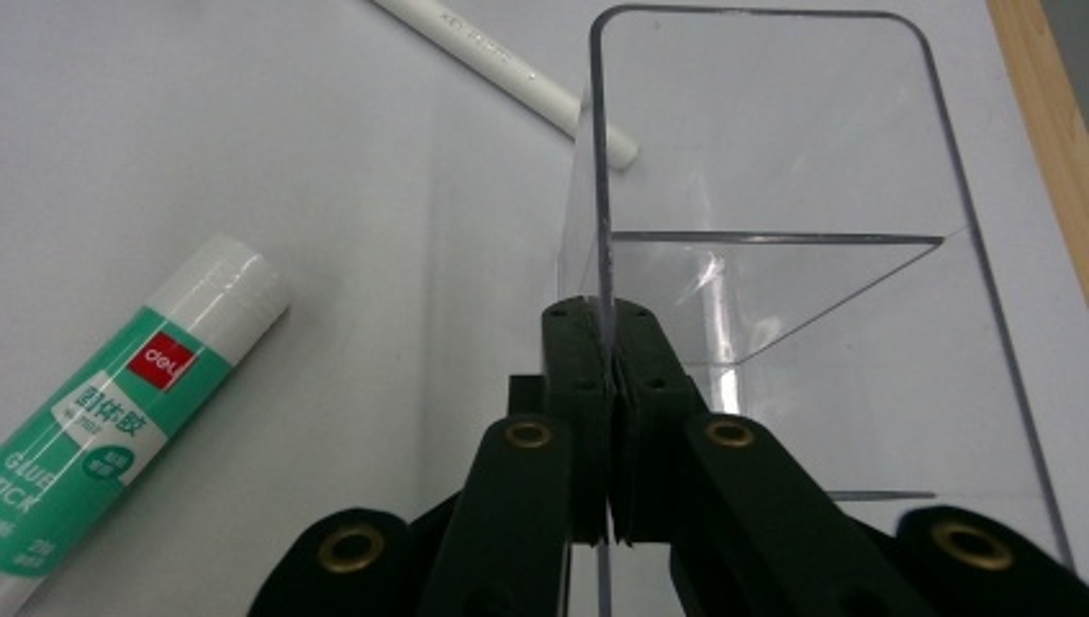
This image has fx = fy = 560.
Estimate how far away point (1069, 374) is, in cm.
25.0
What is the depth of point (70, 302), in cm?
14.7
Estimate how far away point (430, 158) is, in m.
0.192
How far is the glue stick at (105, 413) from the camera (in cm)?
11.9
